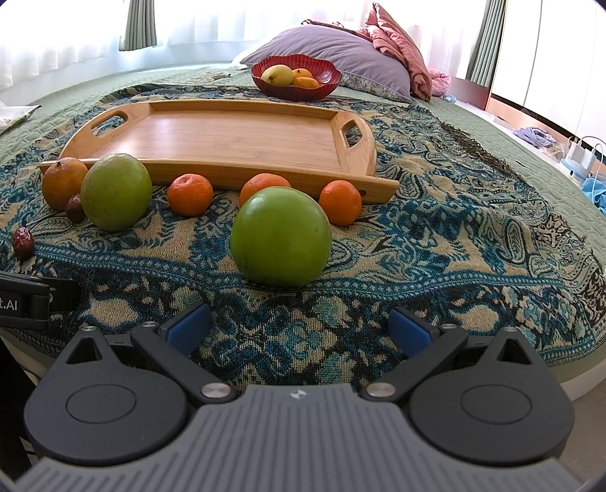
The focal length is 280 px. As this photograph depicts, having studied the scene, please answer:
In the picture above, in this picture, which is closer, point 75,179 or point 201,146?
point 75,179

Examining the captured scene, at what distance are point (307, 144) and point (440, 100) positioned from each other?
3.661 feet

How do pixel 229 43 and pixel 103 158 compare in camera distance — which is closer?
pixel 103 158

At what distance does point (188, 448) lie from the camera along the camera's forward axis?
38mm

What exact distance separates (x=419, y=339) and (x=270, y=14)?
6.017ft

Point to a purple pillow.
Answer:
(333, 56)

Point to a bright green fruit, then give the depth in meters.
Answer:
(280, 235), 0.136 meters

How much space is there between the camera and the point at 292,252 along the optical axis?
137mm

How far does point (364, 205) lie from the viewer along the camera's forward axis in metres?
0.23

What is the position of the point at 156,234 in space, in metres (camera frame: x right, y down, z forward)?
(-0.100, -0.005, 0.180)

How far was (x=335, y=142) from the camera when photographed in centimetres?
33.2

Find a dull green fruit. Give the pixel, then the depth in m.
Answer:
[116,192], 0.160 m

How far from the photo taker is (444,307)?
0.493 ft

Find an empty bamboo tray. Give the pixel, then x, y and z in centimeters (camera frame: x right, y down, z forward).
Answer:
(228, 136), at (-8.6, -12.5, 31.7)

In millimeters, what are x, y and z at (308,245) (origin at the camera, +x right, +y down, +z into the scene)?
(4, 2, 139)

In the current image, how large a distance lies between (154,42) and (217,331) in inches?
76.28

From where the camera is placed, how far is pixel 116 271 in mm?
147

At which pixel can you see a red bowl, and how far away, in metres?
[295, 75], 0.593 metres

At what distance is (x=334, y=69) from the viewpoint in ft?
2.00

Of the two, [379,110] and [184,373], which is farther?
[379,110]

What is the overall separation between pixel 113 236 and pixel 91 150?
18.8 cm

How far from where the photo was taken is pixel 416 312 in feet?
0.49
